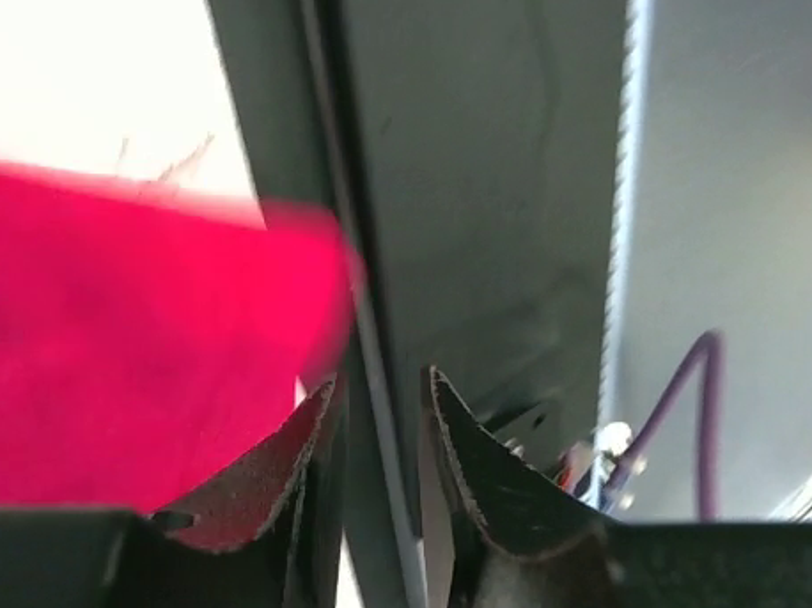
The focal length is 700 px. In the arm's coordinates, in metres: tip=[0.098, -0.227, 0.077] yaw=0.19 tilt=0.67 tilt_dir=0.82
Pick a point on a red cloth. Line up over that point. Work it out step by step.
Red cloth: pixel (32, 337)
Spot straight below the gripper: (247, 266)
Gap right in the image ≈ -0.060 m
Gap up in the image ≈ -0.004 m
Image right, in the arm's axes = (cos(yaw), sin(yaw)) = (cos(0.19), sin(0.19)) = (0.982, 0.189)
Image up, in the arm's axes = (-sin(yaw), cos(yaw)) = (-0.189, 0.982)
Move = gap right × image right + gap up × image up = -0.060 × (0.982, 0.189) + (-0.004) × (-0.189, 0.982) = (-0.058, -0.015) m
Goal = tip + move = (0.098, -0.227) + (-0.058, -0.015) = (0.040, -0.242) m
Distance to move = √((-0.058)² + (-0.015)²) = 0.060 m
Lined up to begin with (within 0.02 m)? 0.060 ≥ 0.02, so no
